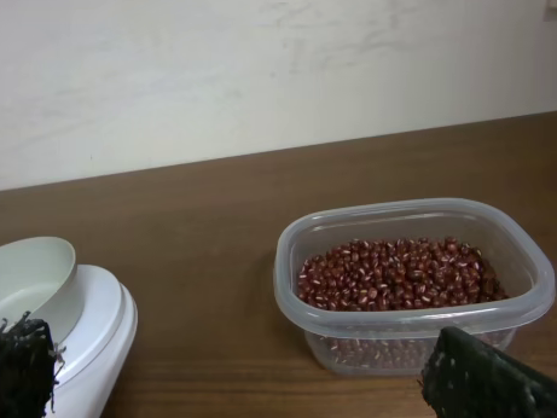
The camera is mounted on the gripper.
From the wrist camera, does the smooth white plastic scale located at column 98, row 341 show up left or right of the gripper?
Confirmed: left.

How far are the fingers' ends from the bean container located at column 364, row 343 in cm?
I estimate 16.2 centimetres.

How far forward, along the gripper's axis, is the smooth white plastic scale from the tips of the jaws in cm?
About 14.5 centimetres along the axis.

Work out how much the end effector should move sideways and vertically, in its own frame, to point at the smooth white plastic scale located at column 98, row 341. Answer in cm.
Move 11.0 centimetres to the left and 14.2 centimetres down.

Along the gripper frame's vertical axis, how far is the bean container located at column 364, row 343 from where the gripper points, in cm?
The up/down offset of the bean container located at column 364, row 343 from the tool axis, in gripper coordinates, is 10.2 centimetres down.

